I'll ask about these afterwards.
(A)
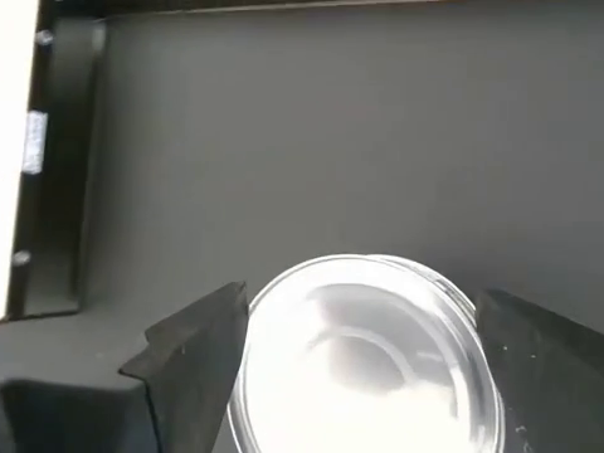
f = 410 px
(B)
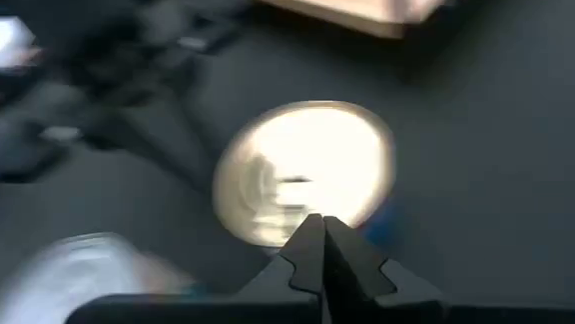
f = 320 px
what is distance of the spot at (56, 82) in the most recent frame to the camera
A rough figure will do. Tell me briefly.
45cm from the camera.
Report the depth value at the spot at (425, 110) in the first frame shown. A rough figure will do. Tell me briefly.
Its depth is about 19cm.
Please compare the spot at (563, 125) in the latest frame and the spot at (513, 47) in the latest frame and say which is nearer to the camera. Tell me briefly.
That would be the spot at (563, 125) in the latest frame.
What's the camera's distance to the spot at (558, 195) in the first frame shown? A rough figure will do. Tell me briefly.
It's 16cm away.
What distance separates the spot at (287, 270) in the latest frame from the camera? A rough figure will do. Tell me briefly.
Approximately 7cm.
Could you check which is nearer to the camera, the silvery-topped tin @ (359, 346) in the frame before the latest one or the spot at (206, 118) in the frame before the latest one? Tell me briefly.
Should be the silvery-topped tin @ (359, 346) in the frame before the latest one.
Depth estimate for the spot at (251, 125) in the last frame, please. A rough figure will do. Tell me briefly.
Estimated at 26cm.
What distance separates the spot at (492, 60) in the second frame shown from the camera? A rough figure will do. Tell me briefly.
The spot at (492, 60) in the second frame shown sits about 21cm away.
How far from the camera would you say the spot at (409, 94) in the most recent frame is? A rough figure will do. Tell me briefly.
Roughly 22cm.
